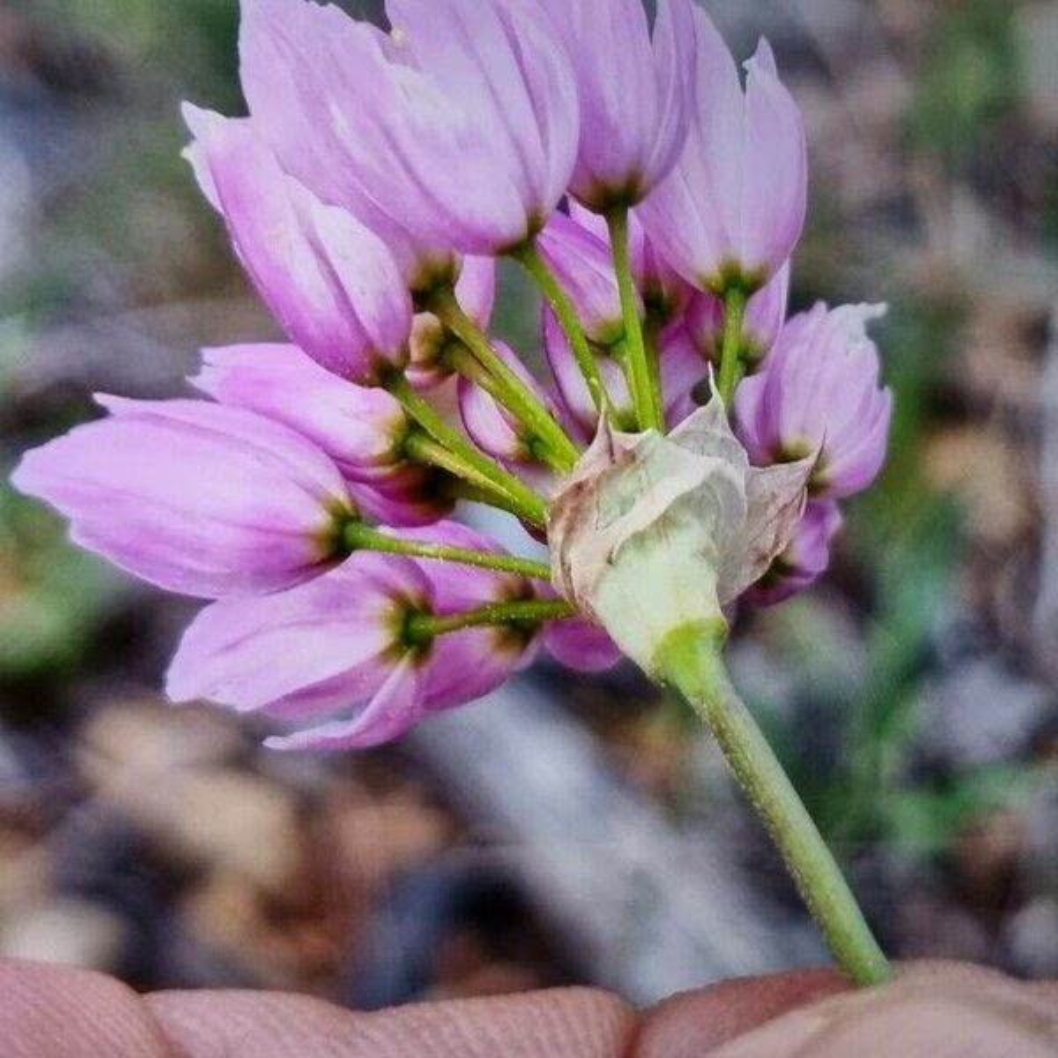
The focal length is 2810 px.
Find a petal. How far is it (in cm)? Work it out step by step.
Pixel: (297, 637)
Edge pixels: (166, 686), (427, 589)
Apparent size = √((427 − 166)² + (686 − 589)²) = 278 px
Actual size ≈ 1.1 cm
Distance = focal length × actual size ÷ apparent size = 2810 × 1.1 ÷ 278 = 11.1 cm
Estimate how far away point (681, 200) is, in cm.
10.4
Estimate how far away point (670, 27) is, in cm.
10.1
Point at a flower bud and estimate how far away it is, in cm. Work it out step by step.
Pixel: (193, 496)
Edge pixels: (20, 464), (348, 517)
Apparent size = √((348 − 20)² + (517 − 464)²) = 332 px
Actual size ≈ 1.2 cm
Distance = focal length × actual size ÷ apparent size = 2810 × 1.2 ÷ 332 = 10.2 cm
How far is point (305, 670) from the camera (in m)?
0.106
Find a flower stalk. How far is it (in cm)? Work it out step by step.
Pixel: (771, 797)
Edge pixels: (676, 632), (877, 981)
Apparent size = √((877 − 676)² + (981 − 632)²) = 403 px
Actual size ≈ 1.4 cm
Distance = focal length × actual size ÷ apparent size = 2810 × 1.4 ÷ 403 = 9.8 cm
